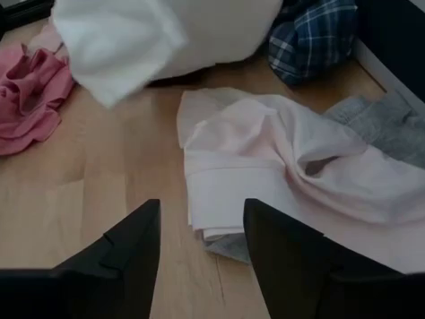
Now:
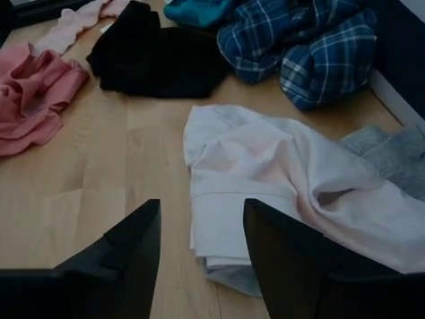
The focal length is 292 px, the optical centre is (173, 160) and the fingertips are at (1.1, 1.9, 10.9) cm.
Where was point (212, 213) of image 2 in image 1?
[206, 189]
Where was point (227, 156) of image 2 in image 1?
[217, 135]
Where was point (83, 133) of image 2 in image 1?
[81, 126]
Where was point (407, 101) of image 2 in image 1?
[388, 68]
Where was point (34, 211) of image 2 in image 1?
[40, 204]
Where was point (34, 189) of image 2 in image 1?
[38, 184]
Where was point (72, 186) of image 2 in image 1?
[74, 178]
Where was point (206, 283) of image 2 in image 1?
[206, 255]
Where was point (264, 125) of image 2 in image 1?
[251, 104]
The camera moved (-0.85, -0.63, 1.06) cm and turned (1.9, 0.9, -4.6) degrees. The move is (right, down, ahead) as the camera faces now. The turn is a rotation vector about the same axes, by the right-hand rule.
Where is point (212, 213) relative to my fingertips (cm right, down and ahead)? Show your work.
In image 1: (206, 189)
Lens distortion: small, but there's too little parallax to triangulate reliably
Estimated depth: about 19.5 cm
Right of the camera = (x - centre x) * depth / focal length = (212 - 173) * 19.5 / 292 = 2.6 cm
Down from the camera = (y - centre y) * depth / focal length = (213 - 160) * 19.5 / 292 = 3.5 cm
Offset = (right, down, depth) - fingertips = (2.6, 3.5, 19.5) - (1.1, 1.9, 10.9) = (1.5, 1.6, 8.6) cm
Between the fingers? no
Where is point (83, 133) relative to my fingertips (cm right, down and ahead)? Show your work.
In image 1: (81, 126)
Lens distortion: small
Corrected for the turn = (81, 126) rotated by (-1.9, -0.9, 4.6) degrees = (79, 128)
Shift in y = 128 - 133 = -5 px, too small to triangulate
Estimated depth: about 33.2 cm
Right of the camera = (x - centre x) * depth / focal length = (83 - 173) * 33.2 / 292 = -10.2 cm
Down from the camera = (y - centre y) * depth / focal length = (133 - 160) * 33.2 / 292 = -3.1 cm
Offset = (right, down, depth) - fingertips = (-10.2, -3.1, 33.2) - (1.1, 1.9, 10.9) = (-11.3, -5.0, 22.3) cm
Between the fingers? no
